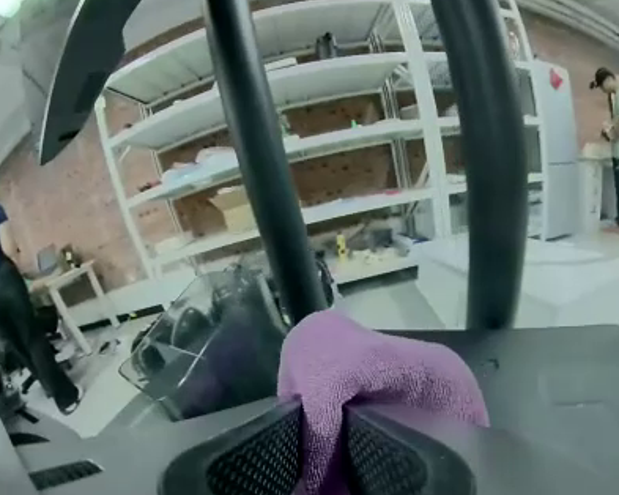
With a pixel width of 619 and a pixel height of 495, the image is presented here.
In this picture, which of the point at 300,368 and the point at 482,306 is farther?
the point at 482,306

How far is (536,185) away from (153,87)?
309.5 cm

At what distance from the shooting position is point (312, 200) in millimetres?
2078

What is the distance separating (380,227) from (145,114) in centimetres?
227.5

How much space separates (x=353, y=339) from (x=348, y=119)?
2.15 meters

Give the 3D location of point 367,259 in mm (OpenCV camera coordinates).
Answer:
(396, 77, 1592)

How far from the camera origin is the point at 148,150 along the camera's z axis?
1912mm

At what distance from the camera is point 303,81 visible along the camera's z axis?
1.38 m

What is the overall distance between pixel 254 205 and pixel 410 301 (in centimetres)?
135.5

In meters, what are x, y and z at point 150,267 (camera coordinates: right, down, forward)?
(-1.110, 0.112, 1.514)

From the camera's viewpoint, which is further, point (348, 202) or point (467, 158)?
point (348, 202)

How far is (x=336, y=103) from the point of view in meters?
1.86

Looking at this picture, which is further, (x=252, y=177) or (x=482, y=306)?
(x=252, y=177)

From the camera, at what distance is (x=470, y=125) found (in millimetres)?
148

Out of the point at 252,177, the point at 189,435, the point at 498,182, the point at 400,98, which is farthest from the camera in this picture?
the point at 400,98

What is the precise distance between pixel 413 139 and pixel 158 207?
7.763 feet

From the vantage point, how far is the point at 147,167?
1.95 m

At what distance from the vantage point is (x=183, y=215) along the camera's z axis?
2.08 meters

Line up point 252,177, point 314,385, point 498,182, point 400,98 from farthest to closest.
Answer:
point 400,98 → point 252,177 → point 498,182 → point 314,385

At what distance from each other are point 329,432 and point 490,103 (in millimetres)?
221

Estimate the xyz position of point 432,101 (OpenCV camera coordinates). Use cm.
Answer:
(72.3, -90.9, 125.7)

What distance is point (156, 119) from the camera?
4.189 ft

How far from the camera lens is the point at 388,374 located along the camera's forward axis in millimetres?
93
